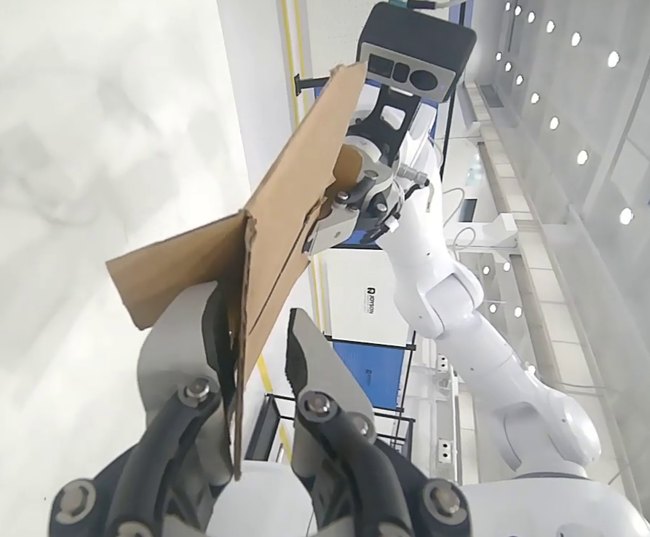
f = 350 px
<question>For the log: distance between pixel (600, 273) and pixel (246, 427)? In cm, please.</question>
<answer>The real-world distance between pixel (600, 273) and pixel (246, 427) is approximately 477.4 cm.</answer>
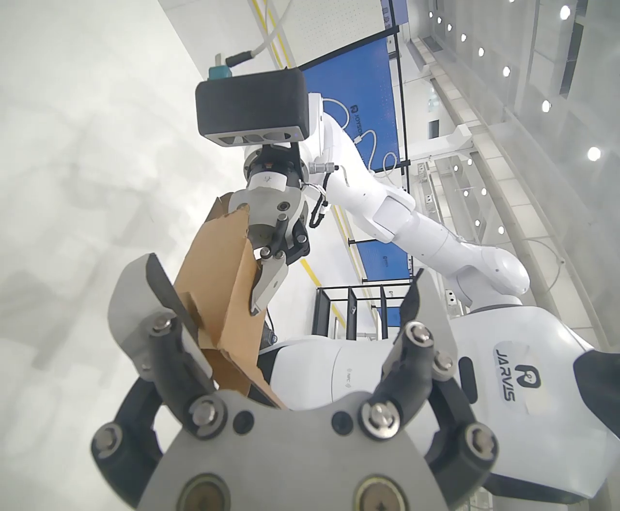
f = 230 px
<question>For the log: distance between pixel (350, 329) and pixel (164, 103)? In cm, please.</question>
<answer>The real-world distance between pixel (350, 329) and pixel (164, 103) is approximately 249.0 cm.</answer>
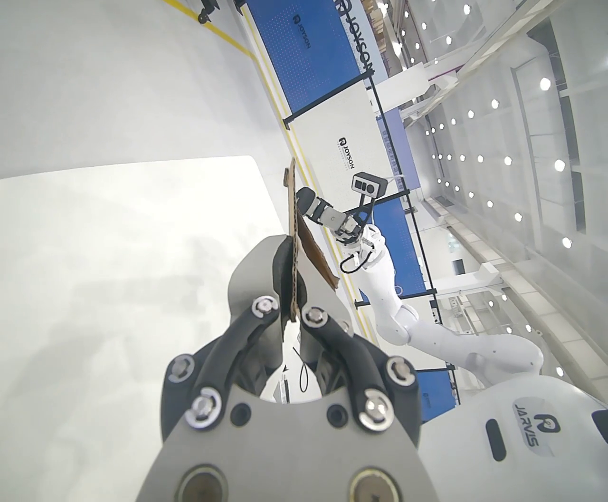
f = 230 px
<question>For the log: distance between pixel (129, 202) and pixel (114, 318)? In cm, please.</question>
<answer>The real-world distance between pixel (129, 202) and pixel (114, 318) is approximately 18.5 cm.</answer>
